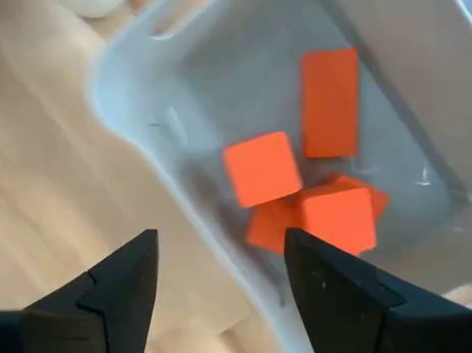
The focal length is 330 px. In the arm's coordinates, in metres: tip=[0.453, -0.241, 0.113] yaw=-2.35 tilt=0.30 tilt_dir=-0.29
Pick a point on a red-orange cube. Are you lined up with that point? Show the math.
Red-orange cube: pixel (259, 159)
Going straight down, the gripper lands at: (233, 196)
Error right in the image ≈ 0.014 m
Error up in the image ≈ 0.026 m
Image right, in the arm's axes = (cos(yaw), sin(yaw)) = (cos(-2.35), sin(-2.35)) = (-0.703, -0.711)
Image up, in the arm's axes = (-sin(yaw), cos(yaw)) = (0.711, -0.703)
Move = error right * image right + error up * image up = 0.014 * (-0.703, -0.711) + 0.026 * (0.711, -0.703) = (0.009, -0.028) m
New position = tip + move = (0.453, -0.241) + (0.009, -0.028) = (0.462, -0.269) m
Length of the move = sqrt(0.009^2 + (-0.028)^2) = 0.029 m
Lined up (within 0.02 m)? 0.029 >= 0.02, so no
